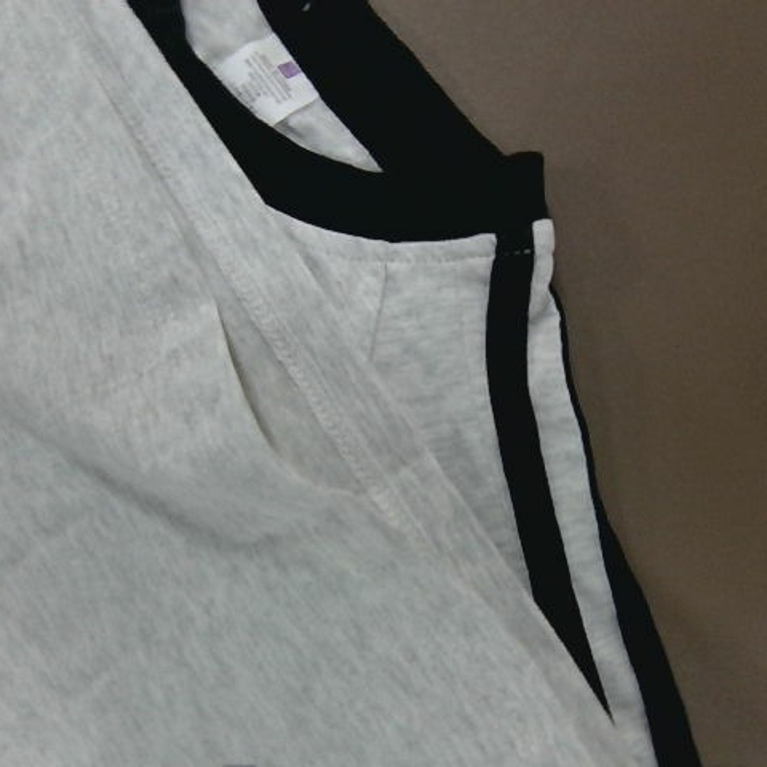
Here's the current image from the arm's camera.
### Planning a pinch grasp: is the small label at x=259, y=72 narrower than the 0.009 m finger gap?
no

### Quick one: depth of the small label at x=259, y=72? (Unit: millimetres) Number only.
224

